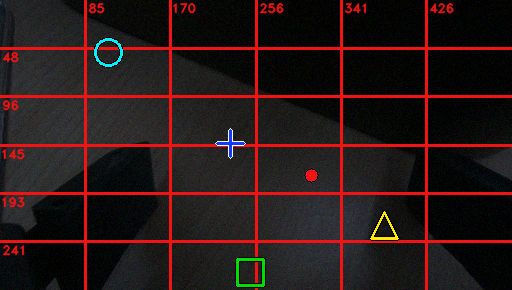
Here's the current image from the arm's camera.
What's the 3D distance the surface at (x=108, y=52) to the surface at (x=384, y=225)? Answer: It comes to 5.6 inches.
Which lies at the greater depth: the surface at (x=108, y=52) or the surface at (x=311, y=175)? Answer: the surface at (x=108, y=52)
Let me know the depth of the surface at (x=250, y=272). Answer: Its depth is about 3.4 inches.
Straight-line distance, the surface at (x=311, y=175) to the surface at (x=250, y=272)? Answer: I get 1.6 inches.
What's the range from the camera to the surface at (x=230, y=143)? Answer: Roughly 4.1 inches from the viewpoint.
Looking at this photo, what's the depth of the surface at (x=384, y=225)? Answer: That's 3.6 inches.
